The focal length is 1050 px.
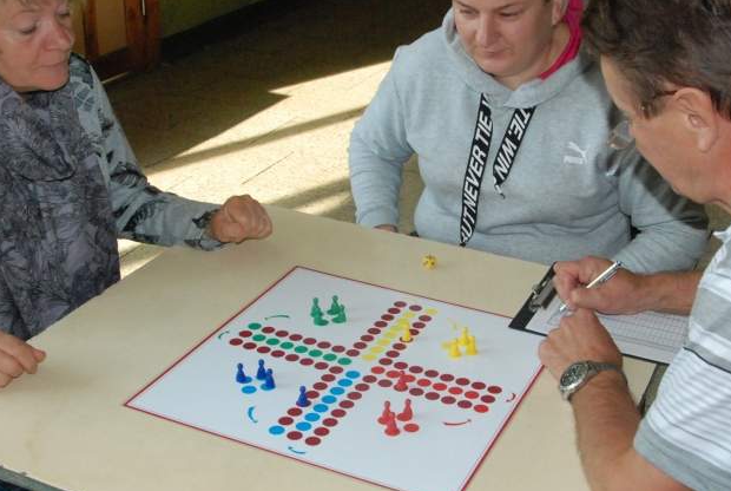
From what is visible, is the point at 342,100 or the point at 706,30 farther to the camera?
the point at 342,100

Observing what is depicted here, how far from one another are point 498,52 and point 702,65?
0.78m

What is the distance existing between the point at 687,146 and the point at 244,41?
5014 millimetres

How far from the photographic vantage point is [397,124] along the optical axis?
83.3 inches

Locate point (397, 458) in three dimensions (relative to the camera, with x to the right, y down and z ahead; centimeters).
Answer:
(4, 26, 127)

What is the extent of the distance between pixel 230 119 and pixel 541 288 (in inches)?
127

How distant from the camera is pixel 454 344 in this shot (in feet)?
4.93

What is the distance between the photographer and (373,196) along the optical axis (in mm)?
2159

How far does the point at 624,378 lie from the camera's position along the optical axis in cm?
134

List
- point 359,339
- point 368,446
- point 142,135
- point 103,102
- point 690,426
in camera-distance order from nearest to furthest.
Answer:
point 690,426
point 368,446
point 359,339
point 103,102
point 142,135

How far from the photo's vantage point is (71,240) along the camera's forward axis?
1.83 m

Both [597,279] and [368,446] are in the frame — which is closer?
[368,446]

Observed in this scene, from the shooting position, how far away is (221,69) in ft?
17.9

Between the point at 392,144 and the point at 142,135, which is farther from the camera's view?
the point at 142,135

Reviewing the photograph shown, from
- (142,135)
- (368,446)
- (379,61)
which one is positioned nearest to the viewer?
(368,446)

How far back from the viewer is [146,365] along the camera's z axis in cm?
148

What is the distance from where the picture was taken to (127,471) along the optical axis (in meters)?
1.26

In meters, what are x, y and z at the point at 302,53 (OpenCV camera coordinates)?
(-0.35, -1.06, 5.76)

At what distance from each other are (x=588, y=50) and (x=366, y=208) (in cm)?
98

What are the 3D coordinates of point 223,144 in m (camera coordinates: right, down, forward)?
(-0.60, -0.42, 4.41)

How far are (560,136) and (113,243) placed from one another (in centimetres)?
84

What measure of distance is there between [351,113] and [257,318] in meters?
3.33

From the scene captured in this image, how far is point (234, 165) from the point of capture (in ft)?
13.7
